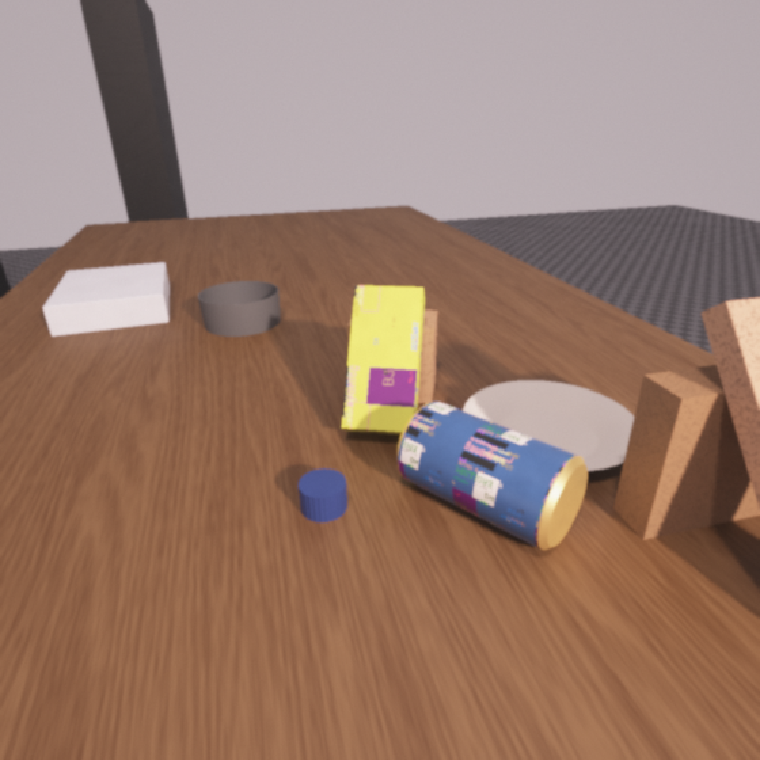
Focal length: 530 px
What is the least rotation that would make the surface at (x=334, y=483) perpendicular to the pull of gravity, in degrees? 1°
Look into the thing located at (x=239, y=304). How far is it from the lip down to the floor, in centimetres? 4.1 cm
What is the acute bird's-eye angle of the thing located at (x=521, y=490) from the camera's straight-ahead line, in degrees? 48°
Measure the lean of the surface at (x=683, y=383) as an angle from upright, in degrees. 90°
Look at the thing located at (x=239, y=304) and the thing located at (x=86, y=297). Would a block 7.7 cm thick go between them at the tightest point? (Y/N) N
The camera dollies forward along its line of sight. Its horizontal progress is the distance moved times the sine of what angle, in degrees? 63°
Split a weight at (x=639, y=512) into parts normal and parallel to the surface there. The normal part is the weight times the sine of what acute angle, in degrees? 0°
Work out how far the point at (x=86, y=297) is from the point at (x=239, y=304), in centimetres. 22.7 cm
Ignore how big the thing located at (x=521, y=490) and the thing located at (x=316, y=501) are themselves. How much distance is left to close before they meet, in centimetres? 4.0 cm
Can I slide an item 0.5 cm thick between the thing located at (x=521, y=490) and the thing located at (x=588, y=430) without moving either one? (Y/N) Y
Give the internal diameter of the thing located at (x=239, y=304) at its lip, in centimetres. 10.5 cm
